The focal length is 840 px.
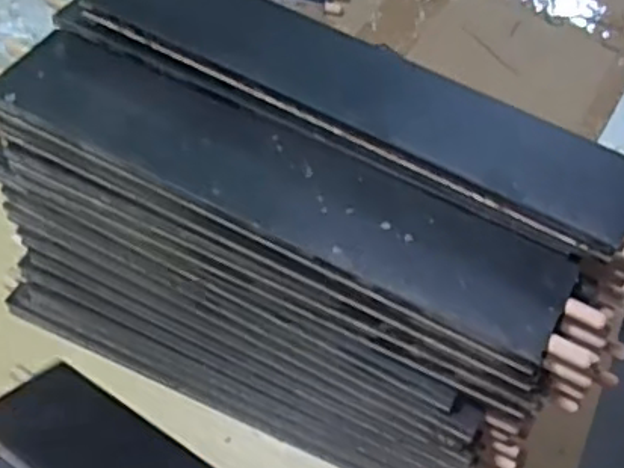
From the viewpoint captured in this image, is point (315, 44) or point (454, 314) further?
point (315, 44)

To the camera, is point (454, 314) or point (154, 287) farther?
point (154, 287)

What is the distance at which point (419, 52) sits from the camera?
752mm

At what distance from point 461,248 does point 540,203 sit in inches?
1.56

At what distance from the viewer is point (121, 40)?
0.429m

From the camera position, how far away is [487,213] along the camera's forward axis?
370mm

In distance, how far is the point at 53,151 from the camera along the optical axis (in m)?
0.414

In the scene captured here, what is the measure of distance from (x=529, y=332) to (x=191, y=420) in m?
0.263

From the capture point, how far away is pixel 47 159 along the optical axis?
0.424 metres

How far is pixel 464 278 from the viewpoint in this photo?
0.354 m

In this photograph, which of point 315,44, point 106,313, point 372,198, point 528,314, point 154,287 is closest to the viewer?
point 528,314

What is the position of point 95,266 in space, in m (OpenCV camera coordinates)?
(-0.120, 0.018, 0.484)

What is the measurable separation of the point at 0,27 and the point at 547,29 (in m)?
0.478

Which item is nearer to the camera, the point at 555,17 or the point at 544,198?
the point at 544,198

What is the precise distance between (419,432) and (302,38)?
0.687 ft

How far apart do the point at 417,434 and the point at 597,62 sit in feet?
1.532

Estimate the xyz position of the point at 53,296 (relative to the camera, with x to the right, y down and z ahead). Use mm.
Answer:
(-158, 39, 535)

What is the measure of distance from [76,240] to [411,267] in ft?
0.685

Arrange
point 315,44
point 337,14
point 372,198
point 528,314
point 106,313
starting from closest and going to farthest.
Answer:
point 528,314
point 372,198
point 315,44
point 106,313
point 337,14

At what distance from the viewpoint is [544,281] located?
353 millimetres

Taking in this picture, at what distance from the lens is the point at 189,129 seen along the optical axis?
15.77 inches

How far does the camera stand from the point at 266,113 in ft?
1.327

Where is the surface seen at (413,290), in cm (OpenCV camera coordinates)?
(4.3, 2.4, 35.1)
